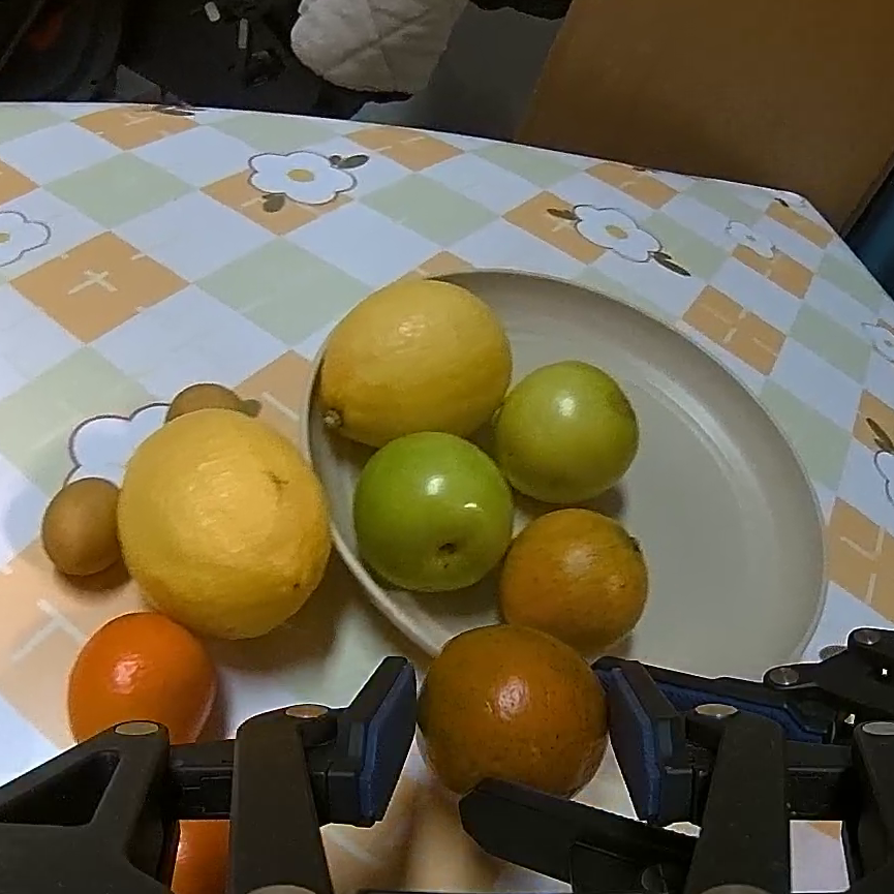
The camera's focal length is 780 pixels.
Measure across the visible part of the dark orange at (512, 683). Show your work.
True size: about 3.2 cm
Edges: (511, 781), (514, 625)
Apparent size = sqrt((514 - 511)^2 + (781 - 625)^2) = 156 px
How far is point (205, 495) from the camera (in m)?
0.17
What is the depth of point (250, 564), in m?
0.17
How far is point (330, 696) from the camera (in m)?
0.21
